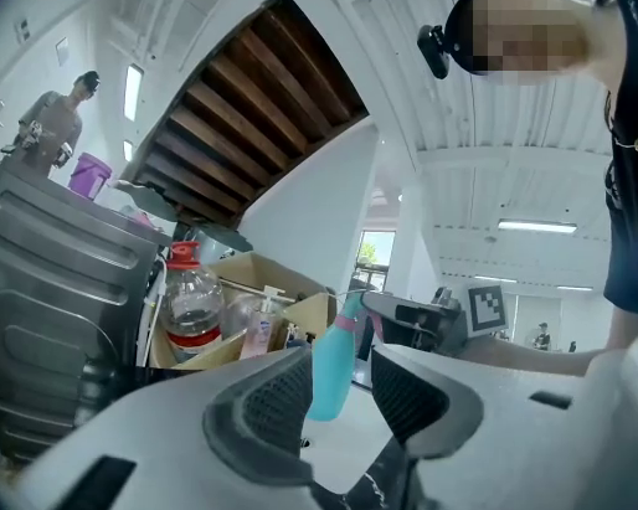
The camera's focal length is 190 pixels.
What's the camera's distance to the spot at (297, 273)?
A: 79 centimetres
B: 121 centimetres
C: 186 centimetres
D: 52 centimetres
A
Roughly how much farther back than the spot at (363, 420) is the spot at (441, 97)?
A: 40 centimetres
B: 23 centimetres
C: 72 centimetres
C
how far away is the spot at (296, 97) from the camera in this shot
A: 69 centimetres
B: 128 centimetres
B
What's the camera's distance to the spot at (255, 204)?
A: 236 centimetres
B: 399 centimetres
A
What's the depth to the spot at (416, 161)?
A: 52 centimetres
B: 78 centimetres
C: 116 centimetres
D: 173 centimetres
D
